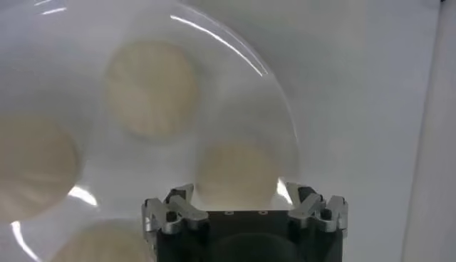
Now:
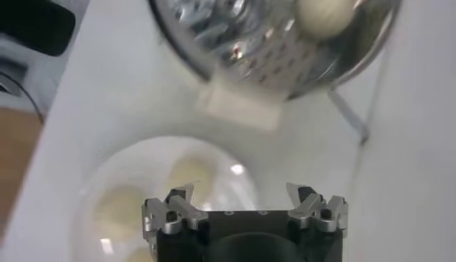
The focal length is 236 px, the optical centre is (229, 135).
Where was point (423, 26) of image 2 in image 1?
out of view
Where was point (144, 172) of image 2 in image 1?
[54, 80]
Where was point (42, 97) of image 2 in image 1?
out of view
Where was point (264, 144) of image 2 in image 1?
[282, 11]
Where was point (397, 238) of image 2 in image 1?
out of view
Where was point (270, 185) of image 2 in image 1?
[303, 84]
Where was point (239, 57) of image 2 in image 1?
out of view
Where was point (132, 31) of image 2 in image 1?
out of view
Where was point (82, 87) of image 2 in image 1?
out of view
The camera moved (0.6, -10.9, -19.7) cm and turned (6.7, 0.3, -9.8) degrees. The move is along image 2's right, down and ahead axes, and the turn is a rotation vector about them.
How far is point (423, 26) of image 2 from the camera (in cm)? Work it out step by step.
In image 1: out of view, so can't triangulate
Estimated depth: about 55.9 cm
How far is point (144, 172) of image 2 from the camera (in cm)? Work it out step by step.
In image 1: (54, 80)
Lens distortion: small
With the camera's turn undone = (54, 80) rotated by (-6.7, -0.3, 9.8) degrees = (66, 80)
Shift in y = 80 - 172 = -92 px
Pixels from centre = 80 - 135 = -55 px
Depth = (focal length * move down - pixels from centre * move ahead) / shift = (236 * (-10.9) - (-55) * (-19.7)) / (-92) = (-2572.4 - 1083.5) / (-92) = -3655.9 / (-92) = 39.7 cm
